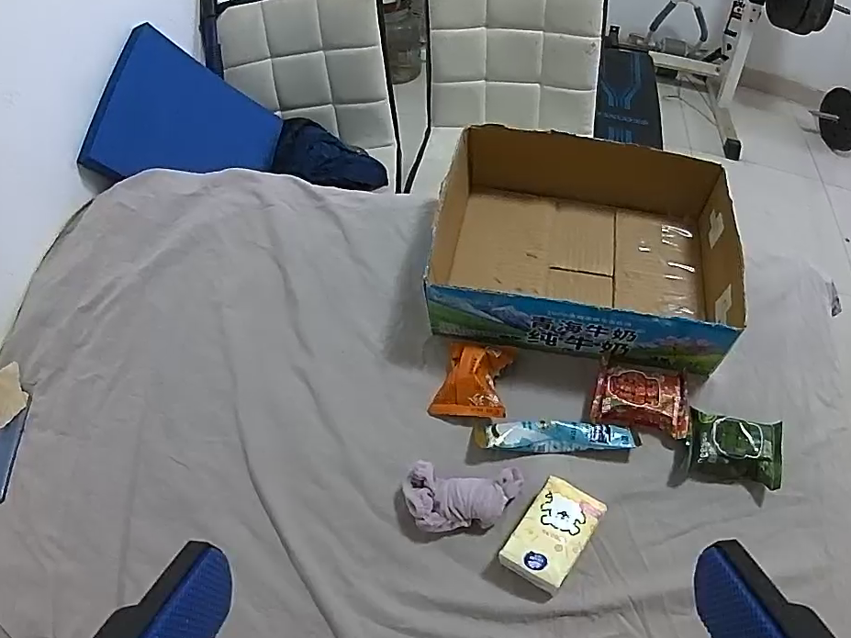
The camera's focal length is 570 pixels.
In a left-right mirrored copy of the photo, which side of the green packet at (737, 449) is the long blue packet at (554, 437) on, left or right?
right
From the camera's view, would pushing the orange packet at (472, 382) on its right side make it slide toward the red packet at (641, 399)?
no
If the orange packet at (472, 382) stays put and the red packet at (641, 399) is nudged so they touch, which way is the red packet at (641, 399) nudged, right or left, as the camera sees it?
left
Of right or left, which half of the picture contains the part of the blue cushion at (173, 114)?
left
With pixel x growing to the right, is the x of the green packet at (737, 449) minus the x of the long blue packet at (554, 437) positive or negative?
positive
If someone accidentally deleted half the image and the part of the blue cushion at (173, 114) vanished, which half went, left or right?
left
